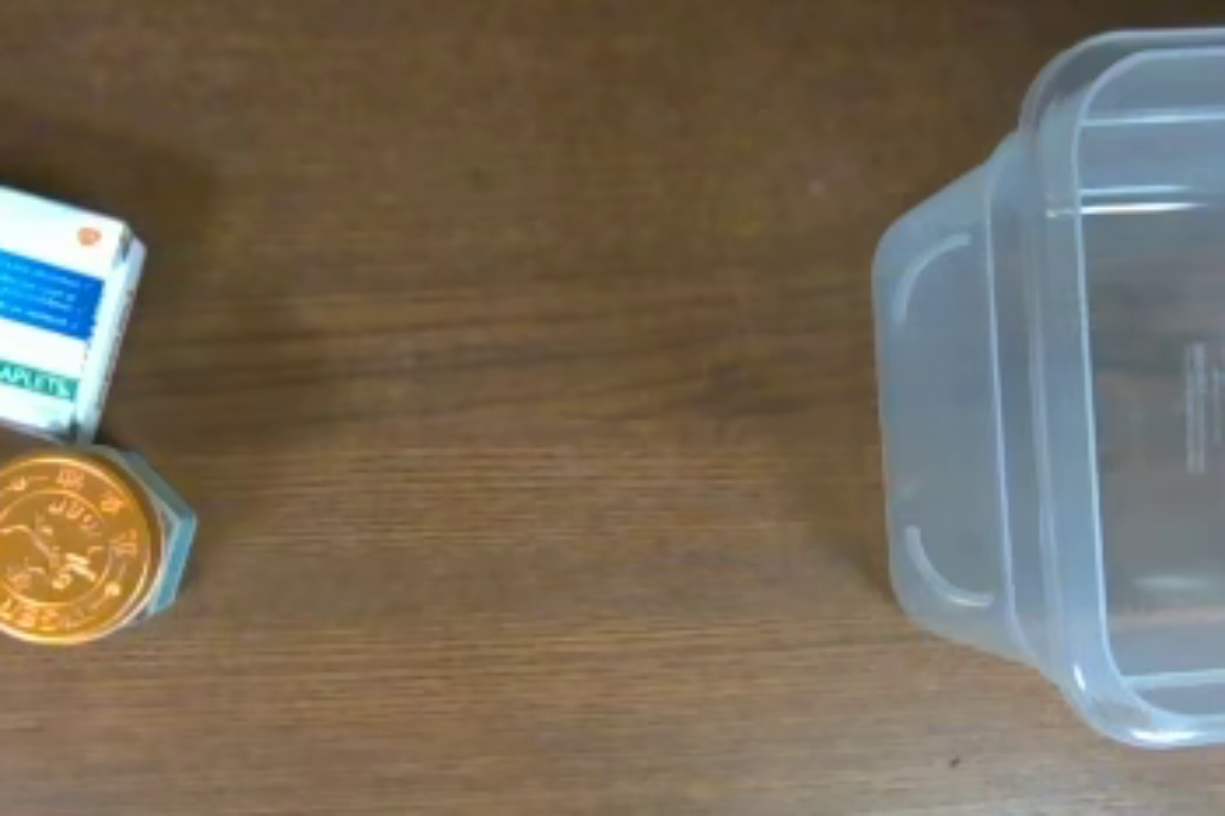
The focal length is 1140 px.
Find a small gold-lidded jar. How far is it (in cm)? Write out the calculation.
Pixel: (71, 520)
Endpoints: (77, 450), (77, 642)
Apparent size = 642 - 450 = 192 px
Physical size ≈ 3.9 cm
Distance = focal length * physical size / apparent size = 1140 * 3.9 / 192 = 23.2 cm
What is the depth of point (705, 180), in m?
0.299
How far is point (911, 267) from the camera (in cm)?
29.6
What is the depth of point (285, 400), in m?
0.285
